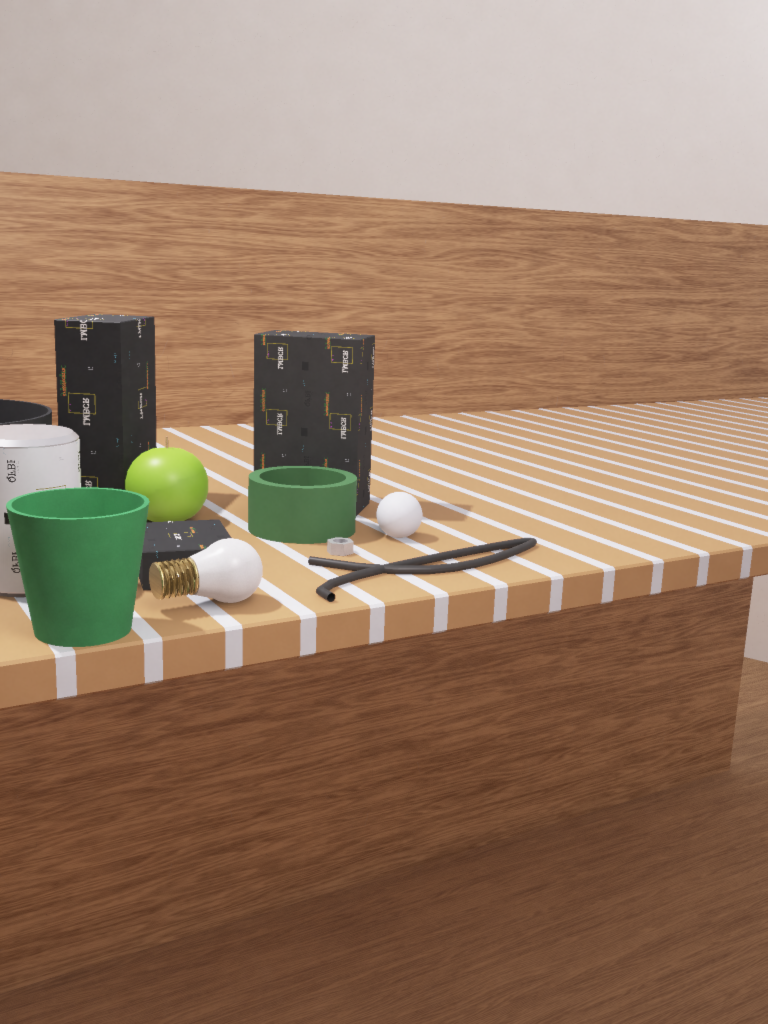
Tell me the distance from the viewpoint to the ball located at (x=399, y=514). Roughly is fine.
About 88 centimeters.
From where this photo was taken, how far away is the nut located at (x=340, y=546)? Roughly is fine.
About 84 centimeters.
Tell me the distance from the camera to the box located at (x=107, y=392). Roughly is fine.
About 92 centimeters.
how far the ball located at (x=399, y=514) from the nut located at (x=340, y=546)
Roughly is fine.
About 7 centimeters.
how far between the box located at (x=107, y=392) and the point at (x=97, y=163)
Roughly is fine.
About 341 centimeters.
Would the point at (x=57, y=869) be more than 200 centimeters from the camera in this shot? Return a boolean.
False
